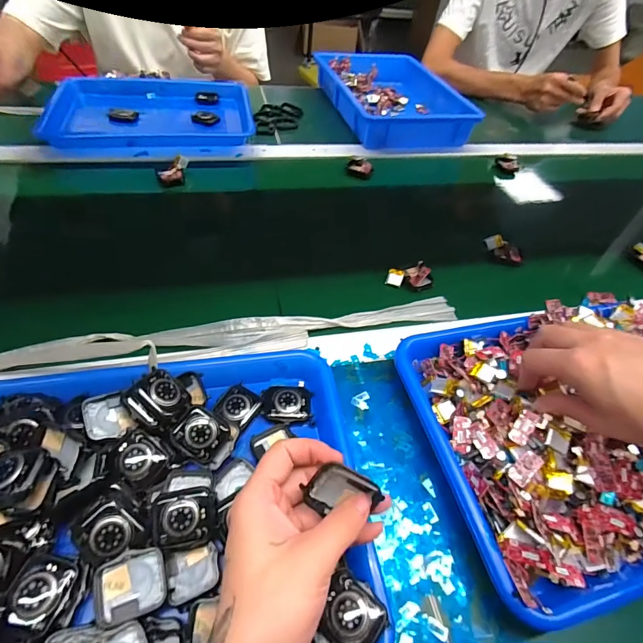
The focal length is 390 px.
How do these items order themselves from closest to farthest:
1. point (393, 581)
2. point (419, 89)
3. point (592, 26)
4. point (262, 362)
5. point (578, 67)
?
point (393, 581), point (262, 362), point (419, 89), point (592, 26), point (578, 67)

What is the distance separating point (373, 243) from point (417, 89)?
53.6 centimetres

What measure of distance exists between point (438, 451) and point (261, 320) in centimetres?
21.4

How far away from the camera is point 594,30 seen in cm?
99.3

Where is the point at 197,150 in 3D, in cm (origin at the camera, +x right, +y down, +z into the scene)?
(-20.9, -28.9, 65.8)

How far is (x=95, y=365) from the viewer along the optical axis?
37.9 cm

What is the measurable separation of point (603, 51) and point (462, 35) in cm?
42.5

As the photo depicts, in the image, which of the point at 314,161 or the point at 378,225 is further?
the point at 378,225

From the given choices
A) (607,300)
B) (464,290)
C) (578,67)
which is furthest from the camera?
(464,290)

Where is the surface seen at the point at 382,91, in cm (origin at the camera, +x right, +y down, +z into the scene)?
(13.6, -51.1, 86.6)

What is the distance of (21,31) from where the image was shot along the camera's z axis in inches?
25.56

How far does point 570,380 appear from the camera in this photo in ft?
0.98

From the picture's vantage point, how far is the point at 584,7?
95.4cm

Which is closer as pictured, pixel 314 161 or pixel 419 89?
pixel 314 161

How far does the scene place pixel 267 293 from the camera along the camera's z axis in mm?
1282

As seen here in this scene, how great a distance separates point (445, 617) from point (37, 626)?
0.884 feet

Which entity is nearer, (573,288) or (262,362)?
(262,362)

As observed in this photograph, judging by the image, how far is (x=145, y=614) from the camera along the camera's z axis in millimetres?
249

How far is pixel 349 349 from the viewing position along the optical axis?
1.395 ft

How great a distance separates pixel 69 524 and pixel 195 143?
23.15 inches

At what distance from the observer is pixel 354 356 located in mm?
420

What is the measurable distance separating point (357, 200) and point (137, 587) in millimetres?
1186

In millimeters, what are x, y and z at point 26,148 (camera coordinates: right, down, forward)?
(-439, -257, 580)
